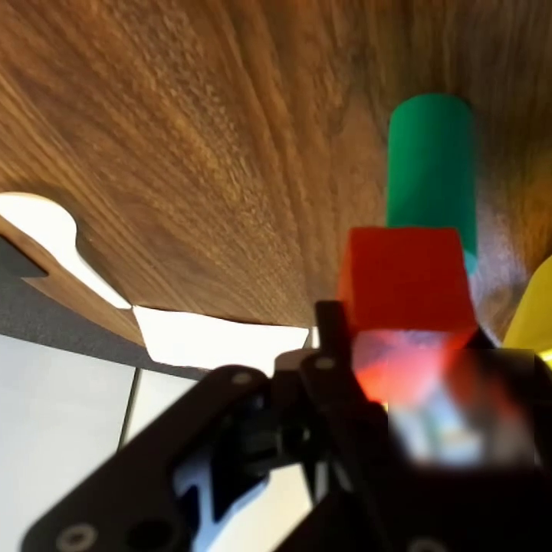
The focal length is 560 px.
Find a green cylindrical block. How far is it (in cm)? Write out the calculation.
Position in the image: (431, 127)
Edges: (387, 183), (474, 183)
Apparent size = 474 - 387 = 87 px
Real size ≈ 2.7 cm
Depth = focal length · real size / apparent size = 560 · 2.7 / 87 = 17.4 cm
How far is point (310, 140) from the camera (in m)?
0.22
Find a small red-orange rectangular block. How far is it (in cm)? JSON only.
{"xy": [403, 290], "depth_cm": 13.7}
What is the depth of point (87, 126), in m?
0.23
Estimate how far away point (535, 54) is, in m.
0.17
